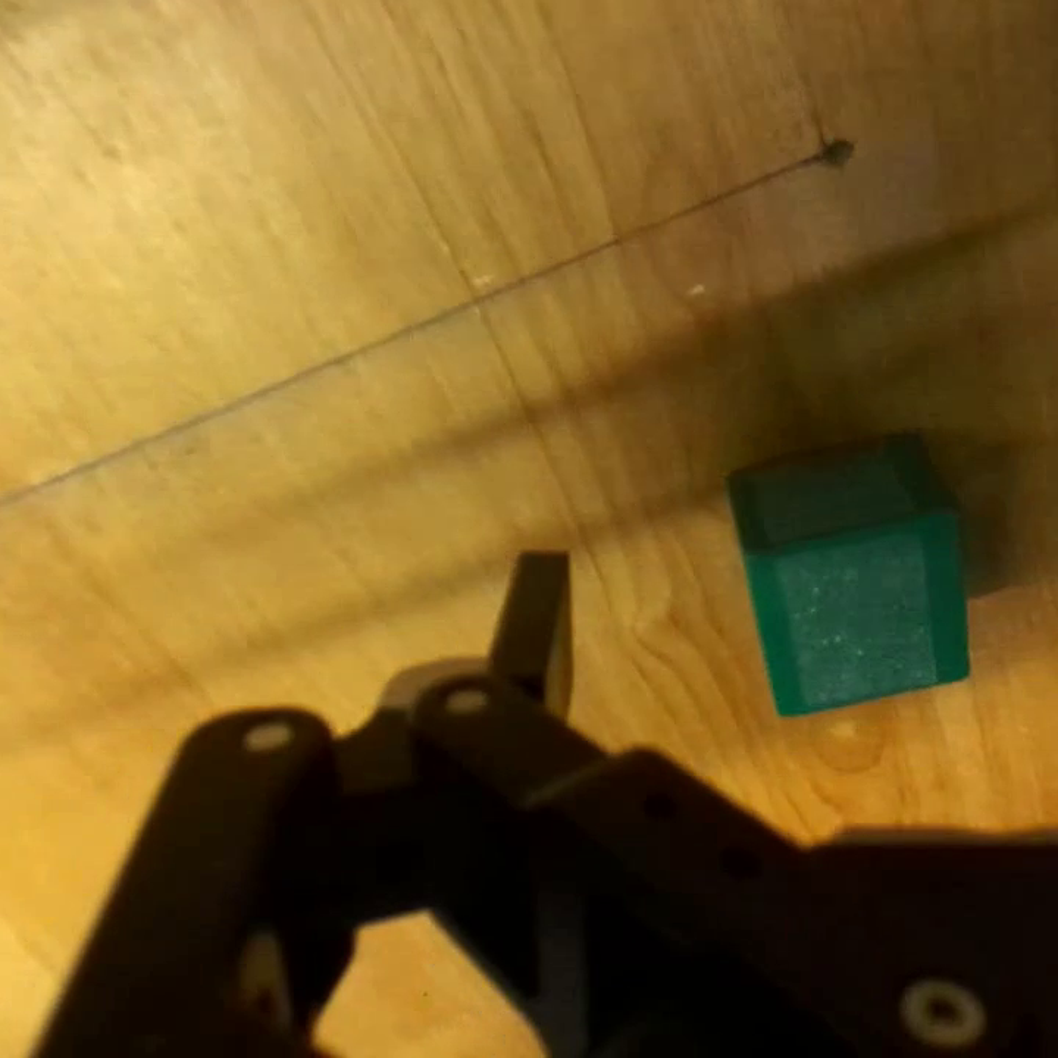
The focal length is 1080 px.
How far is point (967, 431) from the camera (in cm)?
23.1
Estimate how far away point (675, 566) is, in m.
0.24
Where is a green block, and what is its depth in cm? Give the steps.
Location: (850, 538)
Edge pixels: (752, 595), (960, 550)
Span in the image = √((960 − 752)² + (595 − 550)²) = 213 px
True span ≈ 3.7 cm
Distance from the camera = focal length × true span / span in the image = 1080 × 3.7 / 213 = 18.8 cm
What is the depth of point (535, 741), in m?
0.11
